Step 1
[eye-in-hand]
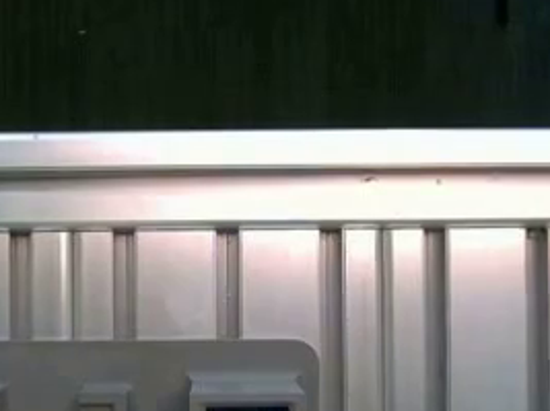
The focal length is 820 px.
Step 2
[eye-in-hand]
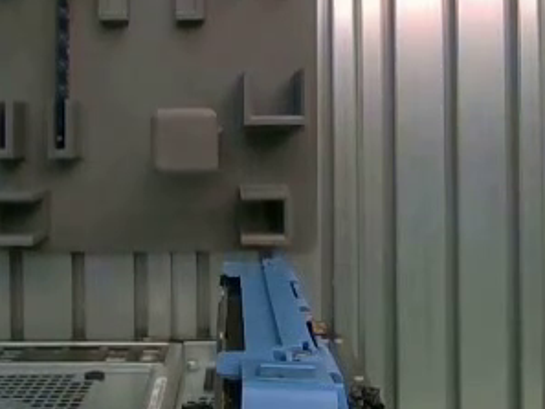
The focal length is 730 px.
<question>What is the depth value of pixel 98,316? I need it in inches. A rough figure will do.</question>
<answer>18 inches</answer>
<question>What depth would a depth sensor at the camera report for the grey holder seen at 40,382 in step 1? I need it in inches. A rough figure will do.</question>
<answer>12 inches</answer>
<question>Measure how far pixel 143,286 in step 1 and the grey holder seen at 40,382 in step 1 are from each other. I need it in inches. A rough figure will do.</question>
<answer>2 inches</answer>
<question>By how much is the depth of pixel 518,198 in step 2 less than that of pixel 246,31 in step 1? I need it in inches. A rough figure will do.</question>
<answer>27 inches</answer>
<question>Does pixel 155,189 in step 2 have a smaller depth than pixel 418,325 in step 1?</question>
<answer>no</answer>
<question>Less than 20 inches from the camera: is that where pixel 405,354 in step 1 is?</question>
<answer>yes</answer>
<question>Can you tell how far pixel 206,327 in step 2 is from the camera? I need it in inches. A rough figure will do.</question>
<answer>18 inches</answer>
